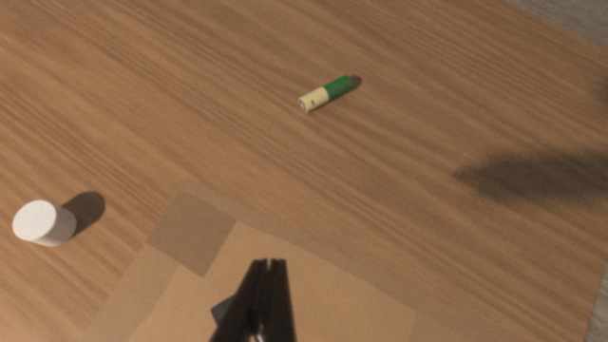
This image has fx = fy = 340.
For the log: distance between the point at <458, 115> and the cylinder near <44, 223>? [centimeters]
33.9 centimetres
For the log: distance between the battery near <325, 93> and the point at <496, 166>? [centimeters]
16.1 centimetres
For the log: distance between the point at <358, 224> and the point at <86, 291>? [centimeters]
20.1 centimetres
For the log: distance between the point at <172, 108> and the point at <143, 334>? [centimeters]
17.9 centimetres
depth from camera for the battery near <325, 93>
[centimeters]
29.4 centimetres
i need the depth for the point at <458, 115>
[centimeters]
30.9 centimetres
